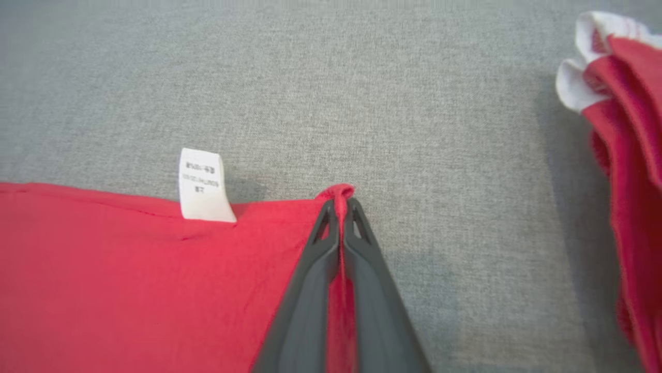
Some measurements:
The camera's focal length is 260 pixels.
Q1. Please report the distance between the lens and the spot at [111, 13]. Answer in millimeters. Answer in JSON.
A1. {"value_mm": 199}

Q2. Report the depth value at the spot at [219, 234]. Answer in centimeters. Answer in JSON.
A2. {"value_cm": 11.8}

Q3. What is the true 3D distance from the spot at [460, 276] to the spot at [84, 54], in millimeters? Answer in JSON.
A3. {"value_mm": 287}

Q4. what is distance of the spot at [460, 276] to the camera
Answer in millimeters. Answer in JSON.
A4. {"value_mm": 107}

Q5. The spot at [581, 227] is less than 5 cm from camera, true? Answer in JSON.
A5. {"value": false}

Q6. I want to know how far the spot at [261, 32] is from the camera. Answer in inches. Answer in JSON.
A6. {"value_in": 6.5}

